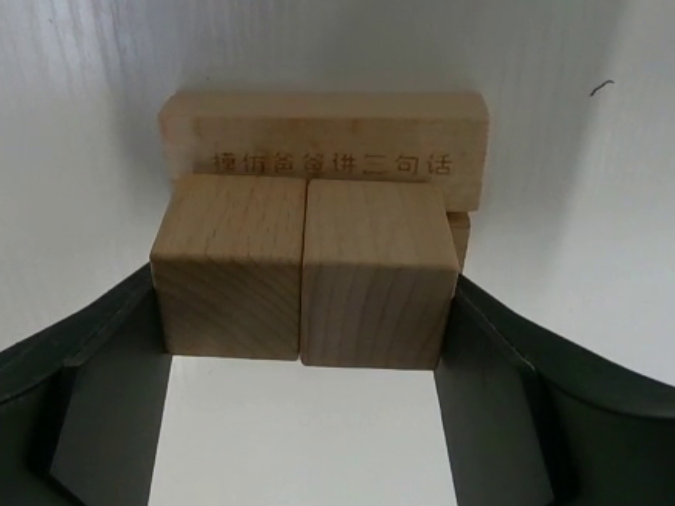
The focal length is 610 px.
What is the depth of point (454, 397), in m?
0.12
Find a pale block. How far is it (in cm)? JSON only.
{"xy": [379, 265], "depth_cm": 11.6}
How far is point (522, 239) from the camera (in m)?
0.16
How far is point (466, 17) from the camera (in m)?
0.13
